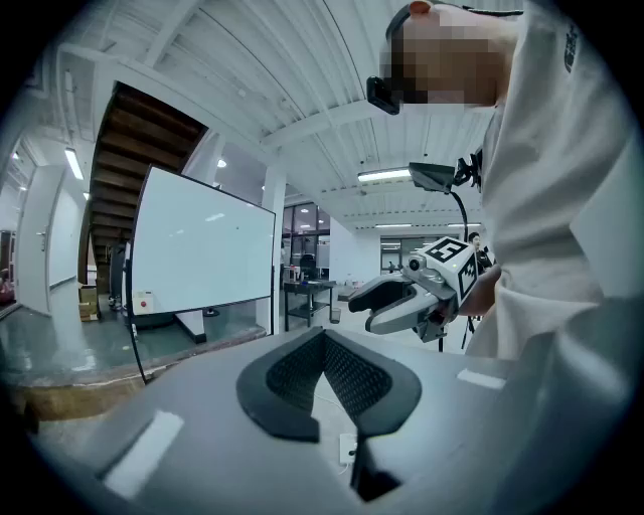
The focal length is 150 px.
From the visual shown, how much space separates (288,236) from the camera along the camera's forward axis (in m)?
4.917

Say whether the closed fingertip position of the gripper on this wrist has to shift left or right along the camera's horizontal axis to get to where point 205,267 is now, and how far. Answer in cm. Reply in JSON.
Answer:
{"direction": "left", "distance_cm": 80.9}

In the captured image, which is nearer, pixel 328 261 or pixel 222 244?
pixel 222 244

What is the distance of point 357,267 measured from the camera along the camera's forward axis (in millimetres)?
4809

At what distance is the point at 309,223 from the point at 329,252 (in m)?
1.191

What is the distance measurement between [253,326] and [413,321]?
2.114 meters

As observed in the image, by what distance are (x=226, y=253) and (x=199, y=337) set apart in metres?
0.964

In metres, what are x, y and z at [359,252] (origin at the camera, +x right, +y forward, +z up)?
(1.253, 4.774, 0.031)

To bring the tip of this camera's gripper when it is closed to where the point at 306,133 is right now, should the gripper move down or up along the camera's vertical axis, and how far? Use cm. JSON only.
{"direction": "up", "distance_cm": 140.5}

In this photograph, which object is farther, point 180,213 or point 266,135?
point 266,135

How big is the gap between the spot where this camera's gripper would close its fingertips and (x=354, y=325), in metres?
2.976

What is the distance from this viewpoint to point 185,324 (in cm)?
127.0

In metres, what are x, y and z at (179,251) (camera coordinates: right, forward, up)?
(-0.882, 0.751, 0.012)

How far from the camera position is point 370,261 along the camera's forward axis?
15.302 ft

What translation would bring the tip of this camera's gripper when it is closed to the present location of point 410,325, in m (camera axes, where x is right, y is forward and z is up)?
(0.105, 0.055, -0.037)

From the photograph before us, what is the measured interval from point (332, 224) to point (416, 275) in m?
4.908

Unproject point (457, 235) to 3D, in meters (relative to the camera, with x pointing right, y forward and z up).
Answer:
(4.421, 3.930, 0.585)

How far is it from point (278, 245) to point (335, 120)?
63.05 inches

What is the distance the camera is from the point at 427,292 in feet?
0.594

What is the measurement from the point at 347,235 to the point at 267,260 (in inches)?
147.82

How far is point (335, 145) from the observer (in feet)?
6.077

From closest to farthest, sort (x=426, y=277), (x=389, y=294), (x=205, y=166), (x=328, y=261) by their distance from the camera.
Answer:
(x=426, y=277) → (x=389, y=294) → (x=205, y=166) → (x=328, y=261)

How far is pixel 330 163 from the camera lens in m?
2.256

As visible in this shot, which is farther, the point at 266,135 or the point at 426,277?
the point at 266,135

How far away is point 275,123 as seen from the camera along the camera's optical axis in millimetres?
1460

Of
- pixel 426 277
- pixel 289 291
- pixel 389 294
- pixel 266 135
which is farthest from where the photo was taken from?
pixel 289 291

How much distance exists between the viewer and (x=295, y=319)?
273.1 cm
